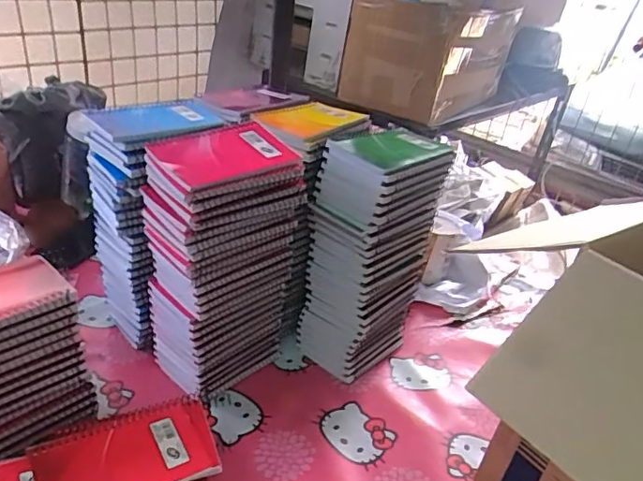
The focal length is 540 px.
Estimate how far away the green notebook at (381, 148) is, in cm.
60.1
